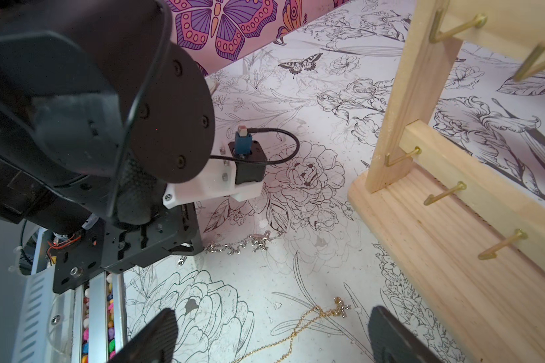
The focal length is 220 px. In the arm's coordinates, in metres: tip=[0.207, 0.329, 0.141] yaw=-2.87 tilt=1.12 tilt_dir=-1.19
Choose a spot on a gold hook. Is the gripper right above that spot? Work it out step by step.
Gold hook: pixel (487, 254)
Spot straight below the gripper: (304, 348)
Offset right in the picture: about 0.135 m
Offset up in the picture: about 0.045 m
Picture right, in the arm's axes = (cos(yaw), sin(yaw)) = (cos(-2.87), sin(-2.87)) = (-0.963, -0.268)
Picture up, in the arm's axes = (-sin(yaw), cos(yaw)) = (0.268, -0.963)
Move = offset right * picture right + offset up * picture up = 0.135 * (-0.963, -0.268) + 0.045 * (0.268, -0.963) = (-0.118, -0.080) m
Goal = tip + move = (0.207, 0.329) + (-0.118, -0.080) = (0.089, 0.249) m
Length of the move = sqrt((-0.118)^2 + (-0.080)^2) = 0.143 m
Lined up (within 0.02 m)? 0.143 >= 0.02, so no
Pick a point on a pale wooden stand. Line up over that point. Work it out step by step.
Pale wooden stand: pixel (502, 301)
Spot straight below the gripper: (304, 348)
Offset right in the picture: about 0.160 m
Offset up in the picture: about 0.027 m
Picture right, in the arm's axes = (cos(yaw), sin(yaw)) = (cos(-2.87), sin(-2.87)) = (-0.963, -0.268)
Picture up, in the arm's axes = (-sin(yaw), cos(yaw)) = (0.268, -0.963)
Move = offset right * picture right + offset up * picture up = 0.160 * (-0.963, -0.268) + 0.027 * (0.268, -0.963) = (-0.147, -0.069) m
Goal = tip + move = (0.207, 0.329) + (-0.147, -0.069) = (0.060, 0.260) m
Length of the move = sqrt((-0.147)^2 + (-0.069)^2) = 0.162 m
Lined up before the move (within 0.02 m)? 0.162 >= 0.02, so no
